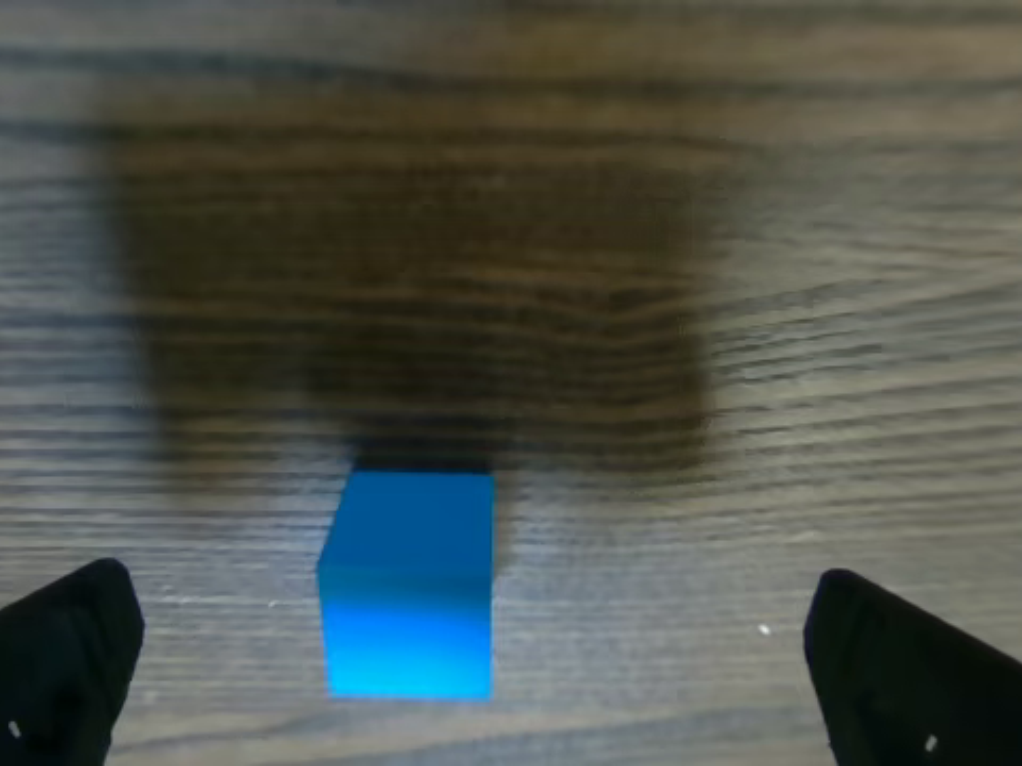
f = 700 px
How wide should I open the fingers to get around the blue cube?
A) 2.5 centimetres
B) 0.7 centimetres
C) 1.3 centimetres
D) 4.8 centimetres
A
Whats the length of the blue cube
A) 3.6 centimetres
B) 2.1 centimetres
C) 1.3 centimetres
D) 6.0 centimetres
A
depth of the blue cube
A) 46.5 centimetres
B) 10.0 centimetres
C) 21.6 centimetres
B
